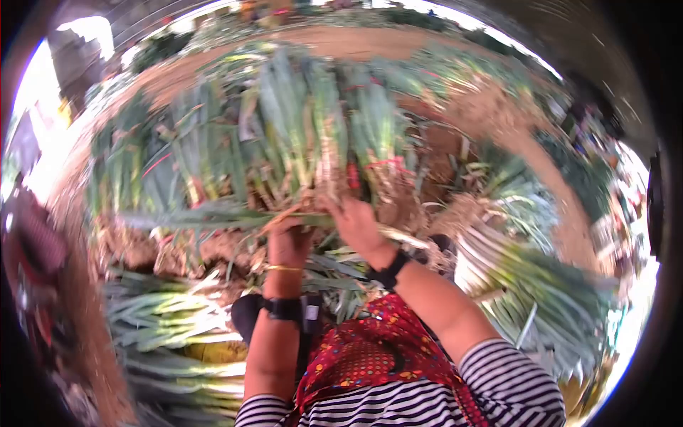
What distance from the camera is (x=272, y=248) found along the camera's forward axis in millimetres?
350

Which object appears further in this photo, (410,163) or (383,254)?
(410,163)

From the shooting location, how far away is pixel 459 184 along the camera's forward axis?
1.217 m

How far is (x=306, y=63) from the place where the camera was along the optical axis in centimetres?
90.8

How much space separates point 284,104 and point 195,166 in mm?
476

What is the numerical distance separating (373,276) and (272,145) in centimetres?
76.3

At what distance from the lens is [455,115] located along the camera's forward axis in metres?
1.532

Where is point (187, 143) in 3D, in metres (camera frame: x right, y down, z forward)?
(-0.661, -0.292, 0.804)

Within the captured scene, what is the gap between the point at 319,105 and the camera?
2.824 feet

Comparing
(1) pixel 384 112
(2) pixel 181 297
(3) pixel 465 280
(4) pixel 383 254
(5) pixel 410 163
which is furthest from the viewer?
(5) pixel 410 163

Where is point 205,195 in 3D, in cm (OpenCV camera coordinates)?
(-53.1, -5.3, 80.5)

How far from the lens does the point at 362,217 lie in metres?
0.345

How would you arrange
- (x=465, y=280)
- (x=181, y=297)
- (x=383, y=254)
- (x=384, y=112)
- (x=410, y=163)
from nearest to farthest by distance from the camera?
(x=383, y=254)
(x=465, y=280)
(x=181, y=297)
(x=384, y=112)
(x=410, y=163)

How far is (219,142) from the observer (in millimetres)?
859

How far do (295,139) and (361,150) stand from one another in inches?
11.34

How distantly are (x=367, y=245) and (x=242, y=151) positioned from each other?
0.810m

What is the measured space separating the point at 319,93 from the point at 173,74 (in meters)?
2.508

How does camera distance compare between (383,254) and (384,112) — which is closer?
(383,254)

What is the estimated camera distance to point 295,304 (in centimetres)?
32.9

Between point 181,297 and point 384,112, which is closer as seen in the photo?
point 181,297

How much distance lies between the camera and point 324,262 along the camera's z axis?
2.662 feet

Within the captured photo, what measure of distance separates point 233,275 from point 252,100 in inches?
33.56

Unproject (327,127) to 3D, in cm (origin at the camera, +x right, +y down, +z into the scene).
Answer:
(-2.2, -32.9, 85.7)
